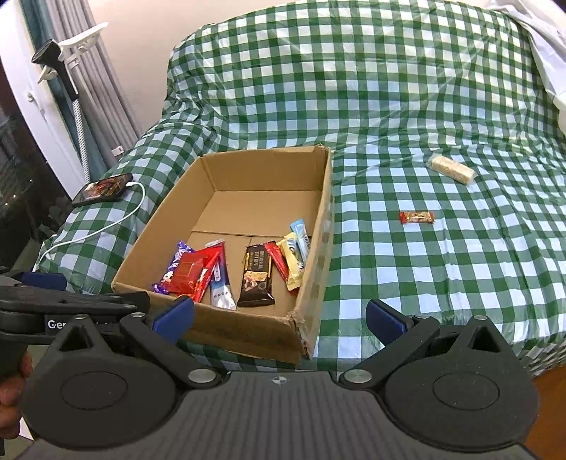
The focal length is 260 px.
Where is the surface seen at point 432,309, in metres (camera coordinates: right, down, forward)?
(0.218, 0.104, 0.326)

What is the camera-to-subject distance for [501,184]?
0.458 m

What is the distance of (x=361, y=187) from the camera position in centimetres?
55.7

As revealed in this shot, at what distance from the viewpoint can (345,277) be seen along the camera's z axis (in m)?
0.409

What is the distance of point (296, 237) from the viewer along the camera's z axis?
1.458 feet

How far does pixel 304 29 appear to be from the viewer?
572mm

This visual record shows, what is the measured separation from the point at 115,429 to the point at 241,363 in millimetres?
376

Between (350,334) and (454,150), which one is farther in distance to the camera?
(454,150)

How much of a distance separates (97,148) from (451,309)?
115.4 centimetres

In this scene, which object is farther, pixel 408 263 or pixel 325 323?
pixel 408 263

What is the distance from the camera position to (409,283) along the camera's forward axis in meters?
0.370

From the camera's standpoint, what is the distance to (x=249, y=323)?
0.271 metres

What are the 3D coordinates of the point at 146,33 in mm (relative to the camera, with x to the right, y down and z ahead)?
(-526, -796, 703)

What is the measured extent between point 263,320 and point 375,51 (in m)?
0.724

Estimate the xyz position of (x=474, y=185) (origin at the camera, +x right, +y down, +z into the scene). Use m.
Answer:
(0.445, -0.117, 0.479)

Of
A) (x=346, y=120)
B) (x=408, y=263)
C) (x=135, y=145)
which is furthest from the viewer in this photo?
(x=346, y=120)

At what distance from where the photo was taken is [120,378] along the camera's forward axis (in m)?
0.048

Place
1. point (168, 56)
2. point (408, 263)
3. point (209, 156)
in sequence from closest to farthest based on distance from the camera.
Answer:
point (408, 263) → point (209, 156) → point (168, 56)

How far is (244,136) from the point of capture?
0.766 m

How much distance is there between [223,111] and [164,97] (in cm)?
42.3

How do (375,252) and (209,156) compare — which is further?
(209,156)

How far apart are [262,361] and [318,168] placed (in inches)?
13.96

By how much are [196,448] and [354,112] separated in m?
0.776
